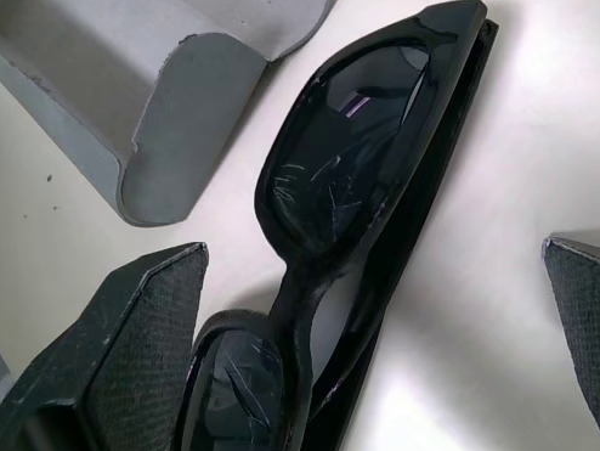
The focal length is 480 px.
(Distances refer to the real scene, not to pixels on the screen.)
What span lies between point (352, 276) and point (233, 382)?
0.037m

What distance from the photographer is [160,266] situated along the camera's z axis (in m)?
0.080

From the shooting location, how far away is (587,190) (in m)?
0.095

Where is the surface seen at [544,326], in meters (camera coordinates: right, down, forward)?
(0.050, 0.021, 0.094)

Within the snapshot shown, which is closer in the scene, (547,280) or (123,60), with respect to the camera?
(547,280)

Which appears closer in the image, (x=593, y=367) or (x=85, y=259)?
(x=593, y=367)

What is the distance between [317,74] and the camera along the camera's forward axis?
124 millimetres

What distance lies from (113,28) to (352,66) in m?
0.108

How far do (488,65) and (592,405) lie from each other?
7.6 cm

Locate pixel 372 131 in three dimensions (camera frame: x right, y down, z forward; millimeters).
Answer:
(16, -21, 106)

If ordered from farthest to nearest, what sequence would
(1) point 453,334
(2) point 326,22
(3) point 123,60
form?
(3) point 123,60, (2) point 326,22, (1) point 453,334

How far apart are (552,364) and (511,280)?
0.018 m

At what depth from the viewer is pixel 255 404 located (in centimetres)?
10.3

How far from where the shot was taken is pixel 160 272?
7.9 centimetres

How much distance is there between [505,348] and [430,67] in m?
0.062

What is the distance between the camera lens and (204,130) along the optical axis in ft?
0.448

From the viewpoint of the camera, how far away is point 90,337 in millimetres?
64

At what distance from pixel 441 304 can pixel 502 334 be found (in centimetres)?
1.4

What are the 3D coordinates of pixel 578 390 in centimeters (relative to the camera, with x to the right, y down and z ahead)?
(5.4, 3.2, 8.9)

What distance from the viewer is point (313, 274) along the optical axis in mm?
102

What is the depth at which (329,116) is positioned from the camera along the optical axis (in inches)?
4.57

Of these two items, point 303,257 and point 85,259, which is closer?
point 303,257

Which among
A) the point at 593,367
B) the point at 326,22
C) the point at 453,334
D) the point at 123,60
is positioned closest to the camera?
the point at 593,367
